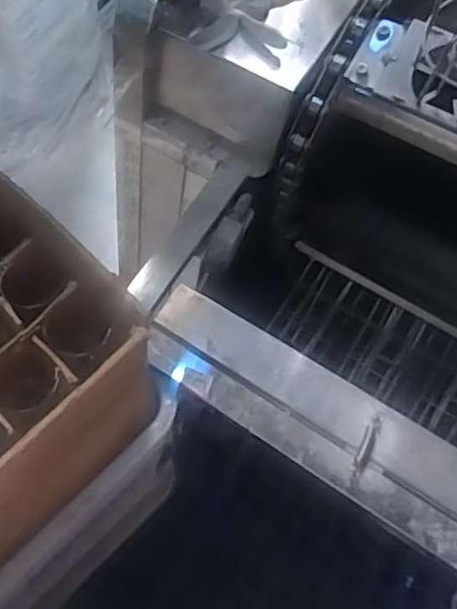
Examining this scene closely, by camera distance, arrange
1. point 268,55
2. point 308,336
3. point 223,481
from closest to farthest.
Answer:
point 268,55 < point 308,336 < point 223,481

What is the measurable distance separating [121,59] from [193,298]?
1.029 feet

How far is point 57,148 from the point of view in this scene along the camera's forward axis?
2.02 meters

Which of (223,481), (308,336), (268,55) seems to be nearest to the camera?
(268,55)

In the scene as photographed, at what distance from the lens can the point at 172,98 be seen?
853 mm

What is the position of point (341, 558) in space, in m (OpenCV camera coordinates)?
(0.212, 0.493, 1.486)

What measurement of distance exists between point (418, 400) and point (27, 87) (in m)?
1.52

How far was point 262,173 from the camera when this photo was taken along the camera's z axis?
2.809 feet

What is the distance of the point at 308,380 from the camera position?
755 millimetres

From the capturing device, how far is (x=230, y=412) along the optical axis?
728 millimetres

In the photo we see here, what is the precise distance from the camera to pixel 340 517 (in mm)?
1505

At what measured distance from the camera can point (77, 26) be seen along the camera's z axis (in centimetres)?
186.0

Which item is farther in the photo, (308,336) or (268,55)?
(308,336)

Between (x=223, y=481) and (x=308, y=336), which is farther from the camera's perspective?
(x=223, y=481)

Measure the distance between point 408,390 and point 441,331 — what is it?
104 millimetres

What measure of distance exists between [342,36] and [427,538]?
0.53 metres

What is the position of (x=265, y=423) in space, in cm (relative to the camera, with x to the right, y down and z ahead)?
(3.3, 11.7, 72.6)

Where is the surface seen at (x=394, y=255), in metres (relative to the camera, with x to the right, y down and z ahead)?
(0.321, -0.112, 1.348)

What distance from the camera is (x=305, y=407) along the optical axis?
29.20 inches

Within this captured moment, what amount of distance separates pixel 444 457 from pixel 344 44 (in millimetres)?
457

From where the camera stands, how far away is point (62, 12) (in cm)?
183.0

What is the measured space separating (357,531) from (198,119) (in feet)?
3.24
